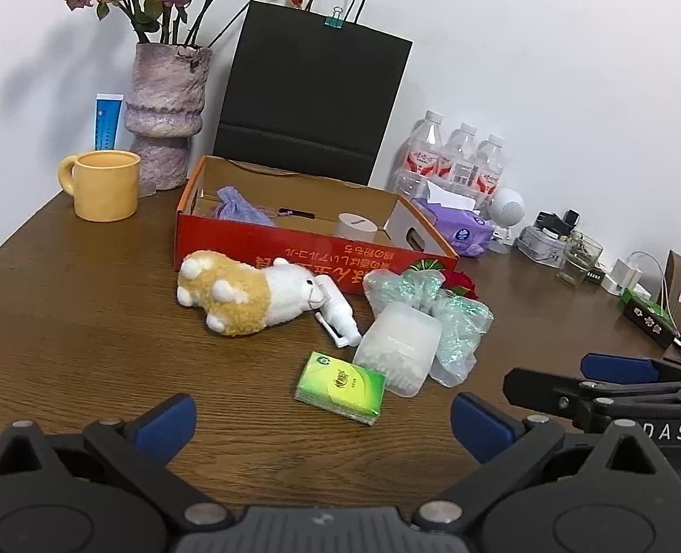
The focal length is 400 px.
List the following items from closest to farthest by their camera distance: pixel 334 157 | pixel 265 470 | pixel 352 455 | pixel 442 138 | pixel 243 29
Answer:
pixel 265 470, pixel 352 455, pixel 243 29, pixel 334 157, pixel 442 138

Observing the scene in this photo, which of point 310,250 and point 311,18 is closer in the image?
point 310,250

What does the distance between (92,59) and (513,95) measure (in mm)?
821

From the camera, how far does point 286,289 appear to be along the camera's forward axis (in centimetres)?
36.1

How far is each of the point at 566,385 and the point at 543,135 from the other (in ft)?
2.614

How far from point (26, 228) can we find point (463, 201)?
714mm

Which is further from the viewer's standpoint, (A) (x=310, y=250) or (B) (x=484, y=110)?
(B) (x=484, y=110)

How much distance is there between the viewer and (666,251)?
1.021m

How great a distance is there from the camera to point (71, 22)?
50.0 centimetres

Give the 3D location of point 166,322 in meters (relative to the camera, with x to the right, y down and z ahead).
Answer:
(-0.159, 0.041, 0.341)

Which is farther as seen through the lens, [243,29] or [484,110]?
[484,110]

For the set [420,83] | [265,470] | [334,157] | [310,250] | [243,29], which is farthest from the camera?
[420,83]

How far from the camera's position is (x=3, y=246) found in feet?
1.155

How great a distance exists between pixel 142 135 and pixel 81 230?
194 millimetres

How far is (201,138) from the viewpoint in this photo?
0.662 m

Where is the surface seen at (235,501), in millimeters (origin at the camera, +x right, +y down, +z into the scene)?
(-64, 138, 214)

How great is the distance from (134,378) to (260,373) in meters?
0.104

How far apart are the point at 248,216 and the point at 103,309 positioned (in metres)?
0.251

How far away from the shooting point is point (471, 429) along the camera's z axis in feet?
0.388

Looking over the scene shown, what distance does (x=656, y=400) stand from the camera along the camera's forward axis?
0.407ft

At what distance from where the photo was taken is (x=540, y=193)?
846 mm

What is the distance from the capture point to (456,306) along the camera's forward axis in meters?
0.421

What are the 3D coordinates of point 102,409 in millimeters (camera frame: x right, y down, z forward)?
(-169, 93, 237)
